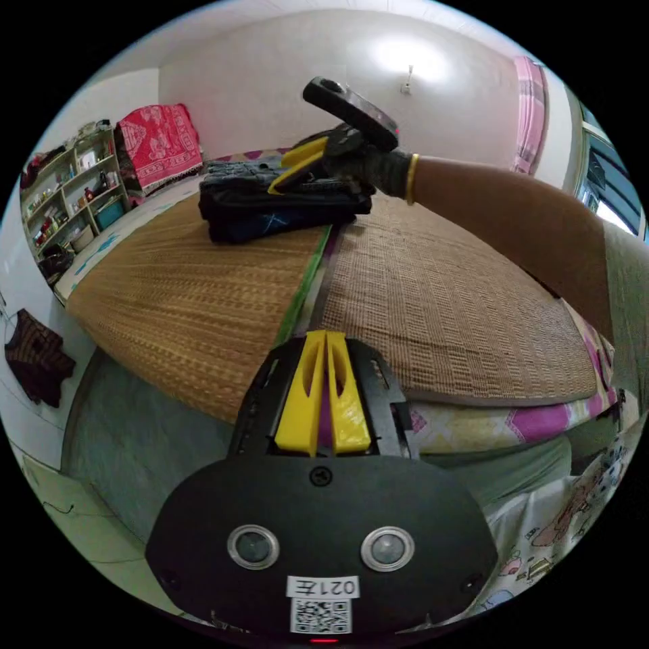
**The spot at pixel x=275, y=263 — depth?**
13.1 inches

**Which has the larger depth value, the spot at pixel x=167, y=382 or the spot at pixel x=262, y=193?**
the spot at pixel x=262, y=193

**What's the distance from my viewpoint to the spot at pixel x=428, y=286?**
13.2 inches

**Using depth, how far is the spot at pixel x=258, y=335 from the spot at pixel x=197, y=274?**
8.6 inches

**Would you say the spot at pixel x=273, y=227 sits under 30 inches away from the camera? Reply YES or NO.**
YES

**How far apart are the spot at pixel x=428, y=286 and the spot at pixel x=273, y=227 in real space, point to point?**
13.9 inches

